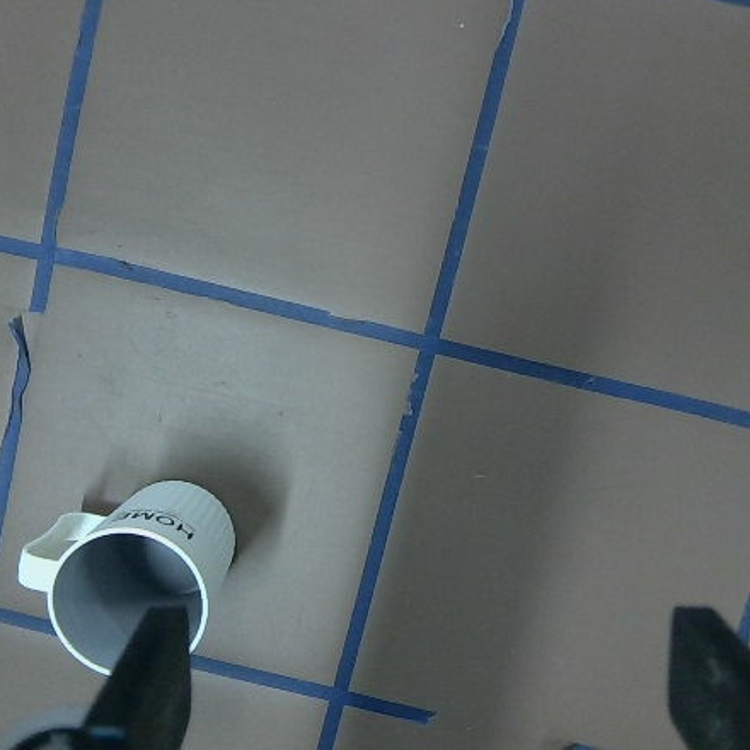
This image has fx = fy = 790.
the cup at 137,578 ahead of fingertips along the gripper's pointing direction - 33.0 cm.
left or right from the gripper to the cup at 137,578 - Left.
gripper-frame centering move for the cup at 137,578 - Left 15.8 cm, down 13.0 cm.
